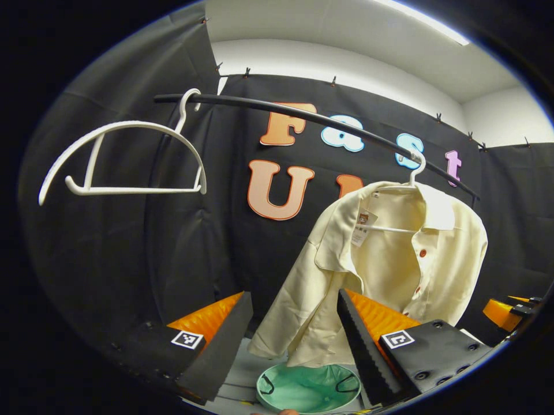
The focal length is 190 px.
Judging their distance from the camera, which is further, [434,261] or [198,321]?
[434,261]

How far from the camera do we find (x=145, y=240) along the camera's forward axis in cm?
24.0

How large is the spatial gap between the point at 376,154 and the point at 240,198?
2.684ft

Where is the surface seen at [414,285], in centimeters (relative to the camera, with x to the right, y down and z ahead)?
(31.9, 21.0, 30.8)

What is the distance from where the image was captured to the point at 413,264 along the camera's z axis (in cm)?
32.2

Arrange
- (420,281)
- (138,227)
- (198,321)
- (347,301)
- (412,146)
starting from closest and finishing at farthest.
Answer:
(198,321)
(347,301)
(420,281)
(138,227)
(412,146)

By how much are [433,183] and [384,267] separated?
91.8 centimetres

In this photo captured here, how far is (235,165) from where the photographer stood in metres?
1.002

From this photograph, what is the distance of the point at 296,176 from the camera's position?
0.929 metres

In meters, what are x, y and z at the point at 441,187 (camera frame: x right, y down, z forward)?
(1.029, -0.155, 0.809)

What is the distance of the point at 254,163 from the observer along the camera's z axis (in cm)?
95.2

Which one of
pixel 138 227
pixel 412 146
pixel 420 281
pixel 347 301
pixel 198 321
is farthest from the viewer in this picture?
pixel 412 146

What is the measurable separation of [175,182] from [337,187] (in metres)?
0.811

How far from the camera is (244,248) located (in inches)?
40.64

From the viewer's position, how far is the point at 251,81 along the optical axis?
3.064ft

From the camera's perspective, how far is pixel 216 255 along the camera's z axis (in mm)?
1037

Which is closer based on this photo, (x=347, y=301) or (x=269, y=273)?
(x=347, y=301)

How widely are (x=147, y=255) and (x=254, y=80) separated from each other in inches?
48.76

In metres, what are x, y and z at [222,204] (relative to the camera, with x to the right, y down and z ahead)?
(-0.316, -0.017, 1.034)

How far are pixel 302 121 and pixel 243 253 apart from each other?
921 millimetres

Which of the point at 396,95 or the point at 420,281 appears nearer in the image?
the point at 420,281

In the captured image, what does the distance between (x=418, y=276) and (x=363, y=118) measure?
3.303ft

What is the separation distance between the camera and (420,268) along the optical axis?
0.803 feet
